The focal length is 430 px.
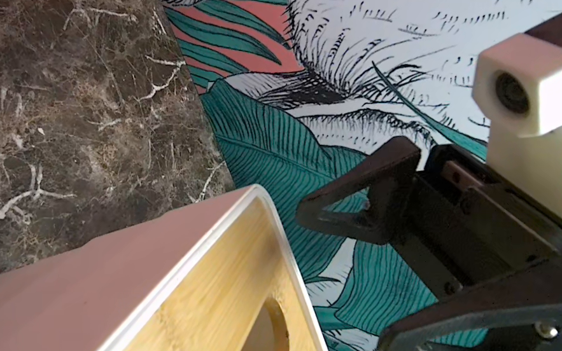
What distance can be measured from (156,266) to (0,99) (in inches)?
11.95

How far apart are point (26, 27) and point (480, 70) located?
0.41 meters

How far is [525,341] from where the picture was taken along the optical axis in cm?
19.2

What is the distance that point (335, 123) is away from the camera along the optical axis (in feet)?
2.51

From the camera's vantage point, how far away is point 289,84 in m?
0.76

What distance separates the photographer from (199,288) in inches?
5.98

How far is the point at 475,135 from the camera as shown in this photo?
0.72m

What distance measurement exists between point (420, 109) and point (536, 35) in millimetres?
552

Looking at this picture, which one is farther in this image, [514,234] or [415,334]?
[514,234]

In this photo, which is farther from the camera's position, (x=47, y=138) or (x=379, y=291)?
(x=379, y=291)

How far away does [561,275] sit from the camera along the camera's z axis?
18.0 cm

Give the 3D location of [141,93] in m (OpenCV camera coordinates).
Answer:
(-0.193, -0.106, 0.559)

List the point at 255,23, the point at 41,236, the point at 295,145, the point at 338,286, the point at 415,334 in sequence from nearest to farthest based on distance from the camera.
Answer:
1. the point at 415,334
2. the point at 41,236
3. the point at 255,23
4. the point at 295,145
5. the point at 338,286

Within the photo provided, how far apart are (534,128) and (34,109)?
15.49 inches

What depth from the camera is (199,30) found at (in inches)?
30.31

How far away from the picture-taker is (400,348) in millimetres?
175

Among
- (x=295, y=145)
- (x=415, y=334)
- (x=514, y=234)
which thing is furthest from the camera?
(x=295, y=145)

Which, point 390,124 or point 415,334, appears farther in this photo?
point 390,124

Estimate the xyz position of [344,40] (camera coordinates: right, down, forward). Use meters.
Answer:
(0.095, -0.206, 0.718)

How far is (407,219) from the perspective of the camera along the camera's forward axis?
260 millimetres

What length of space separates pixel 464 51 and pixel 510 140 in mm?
520

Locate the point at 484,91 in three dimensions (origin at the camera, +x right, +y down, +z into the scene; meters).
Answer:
(0.081, -0.033, 0.198)

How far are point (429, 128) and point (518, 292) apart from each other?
1.911ft
